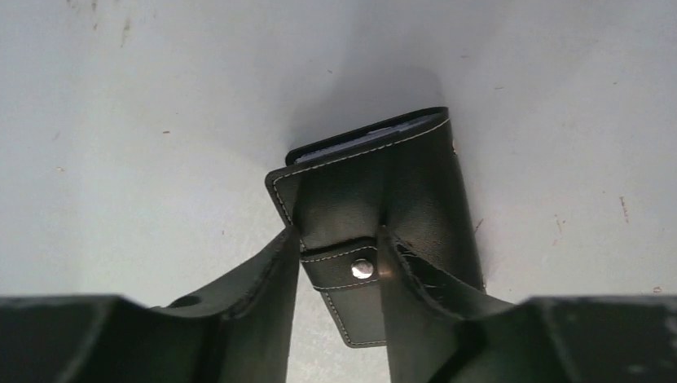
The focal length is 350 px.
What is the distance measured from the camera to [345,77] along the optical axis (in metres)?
0.144

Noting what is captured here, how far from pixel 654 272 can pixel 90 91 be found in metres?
0.284

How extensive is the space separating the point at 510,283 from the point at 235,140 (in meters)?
0.158

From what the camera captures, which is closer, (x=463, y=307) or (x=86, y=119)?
(x=463, y=307)

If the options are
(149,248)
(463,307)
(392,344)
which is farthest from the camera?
(149,248)

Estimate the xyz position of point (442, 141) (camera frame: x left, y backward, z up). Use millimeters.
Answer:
(-42, -140, 20)

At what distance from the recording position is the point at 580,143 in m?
0.150

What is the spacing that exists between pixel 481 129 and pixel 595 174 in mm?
57

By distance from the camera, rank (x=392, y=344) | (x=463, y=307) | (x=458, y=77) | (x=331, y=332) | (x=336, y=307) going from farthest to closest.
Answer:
1. (x=331, y=332)
2. (x=336, y=307)
3. (x=458, y=77)
4. (x=392, y=344)
5. (x=463, y=307)

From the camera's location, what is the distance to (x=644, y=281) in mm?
179

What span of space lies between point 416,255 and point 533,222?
91mm

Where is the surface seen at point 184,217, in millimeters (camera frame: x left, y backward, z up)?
(79, -179, -14)

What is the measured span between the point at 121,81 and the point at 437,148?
0.137 m

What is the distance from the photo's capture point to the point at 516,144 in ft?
0.497

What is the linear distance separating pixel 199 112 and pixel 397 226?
100 mm

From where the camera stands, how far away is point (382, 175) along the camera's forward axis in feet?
0.462

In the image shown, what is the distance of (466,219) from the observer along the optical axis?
6.16 inches

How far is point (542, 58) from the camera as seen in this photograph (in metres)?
0.136

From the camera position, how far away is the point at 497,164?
0.512ft

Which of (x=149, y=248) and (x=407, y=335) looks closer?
(x=407, y=335)

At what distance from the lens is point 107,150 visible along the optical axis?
0.541 ft

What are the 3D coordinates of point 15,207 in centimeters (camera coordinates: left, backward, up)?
(16.9, -18.3, -0.8)

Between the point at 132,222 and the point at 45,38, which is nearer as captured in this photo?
the point at 45,38
